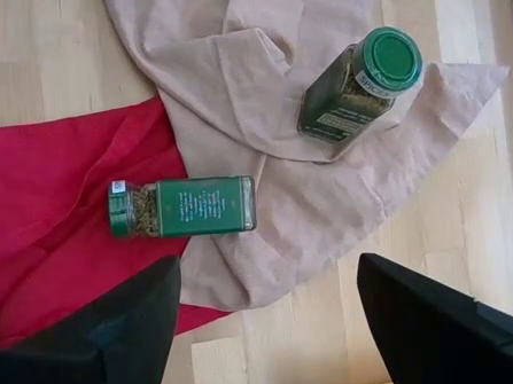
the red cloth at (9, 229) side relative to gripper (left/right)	left
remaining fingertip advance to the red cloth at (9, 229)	143 millimeters
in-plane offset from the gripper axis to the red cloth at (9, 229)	left: 170 millimeters, then down: 52 millimeters
